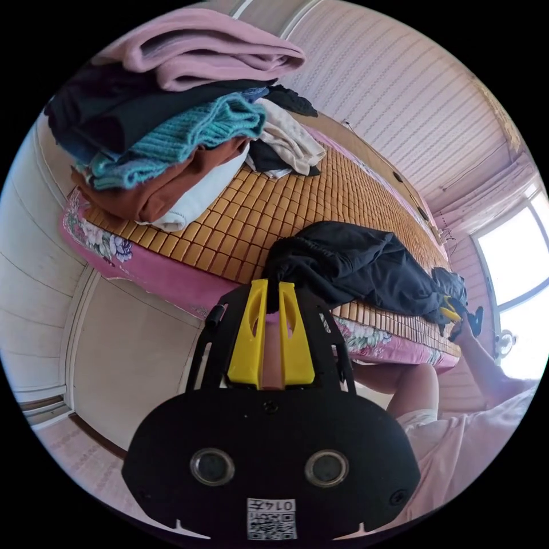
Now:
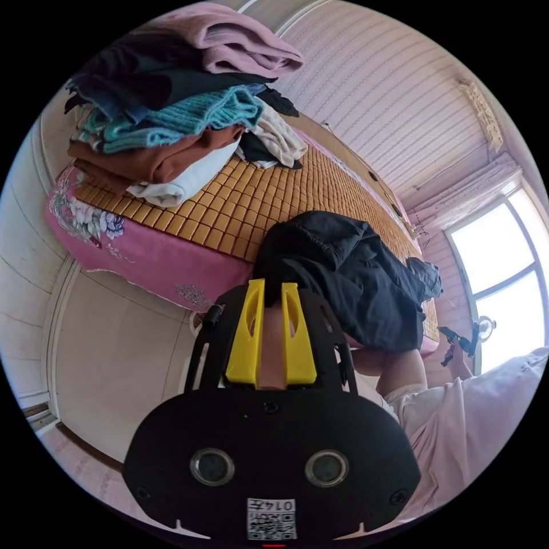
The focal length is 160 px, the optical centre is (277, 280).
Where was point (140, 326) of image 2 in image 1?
[159, 330]
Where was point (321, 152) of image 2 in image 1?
[342, 154]
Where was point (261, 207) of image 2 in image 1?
[271, 225]
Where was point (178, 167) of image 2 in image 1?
[169, 200]
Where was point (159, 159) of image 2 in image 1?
[144, 198]
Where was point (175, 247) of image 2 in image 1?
[181, 273]
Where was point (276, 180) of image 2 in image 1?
[290, 191]
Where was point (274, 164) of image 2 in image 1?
[288, 172]
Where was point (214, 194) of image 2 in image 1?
[220, 213]
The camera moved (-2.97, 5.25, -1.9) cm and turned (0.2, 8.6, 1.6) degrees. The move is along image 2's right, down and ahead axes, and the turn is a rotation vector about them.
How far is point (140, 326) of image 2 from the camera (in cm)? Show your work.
In image 1: (159, 330)
Lens distortion: too large to triangulate
Estimated depth ≈ 56.5 cm
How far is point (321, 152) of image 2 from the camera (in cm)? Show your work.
In image 1: (342, 154)
Lens distortion: too large to triangulate
Estimated depth ≈ 79.1 cm
